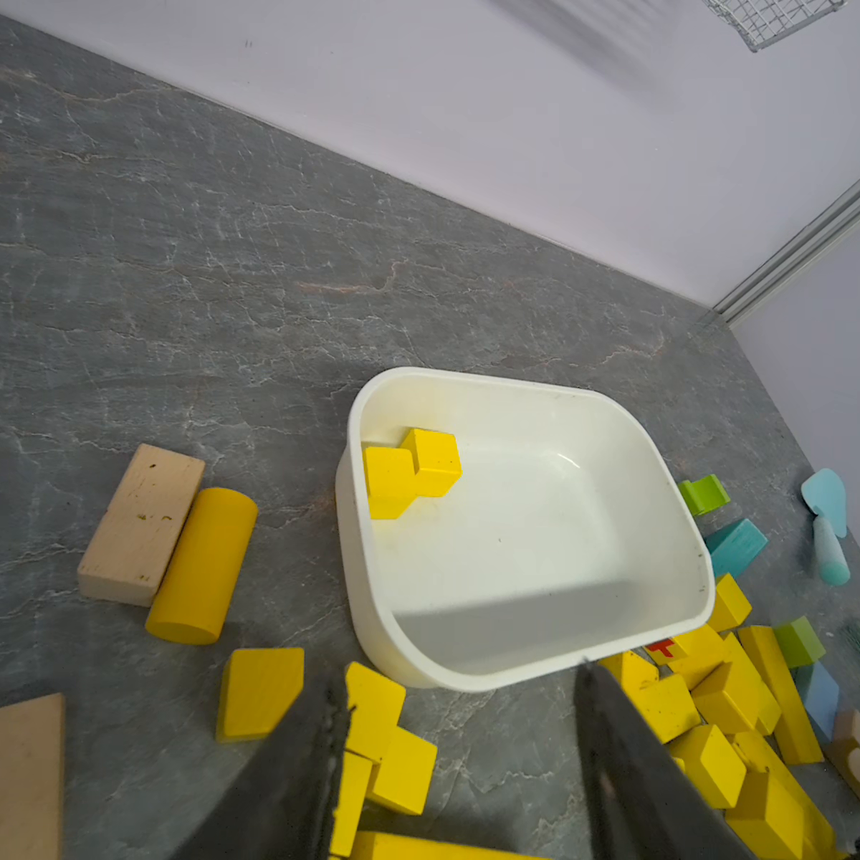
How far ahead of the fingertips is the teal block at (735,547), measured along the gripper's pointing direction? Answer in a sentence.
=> The fingertips would draw level with the teal block at (735,547) after a forward move of 27.1 cm.
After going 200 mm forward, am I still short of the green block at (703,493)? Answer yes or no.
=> yes
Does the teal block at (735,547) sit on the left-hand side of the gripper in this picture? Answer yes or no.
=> no
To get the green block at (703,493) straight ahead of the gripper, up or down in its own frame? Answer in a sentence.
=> To aim directly at the green block at (703,493), the end effector must shift, in its own frame, down.
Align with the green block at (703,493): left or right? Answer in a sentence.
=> Horizontally, the green block at (703,493) is offset from the gripper to the right.
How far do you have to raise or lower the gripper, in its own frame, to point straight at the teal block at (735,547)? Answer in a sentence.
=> The up/down offset of the teal block at (735,547) from the tool axis, in the gripper frame, is 19.6 cm down.
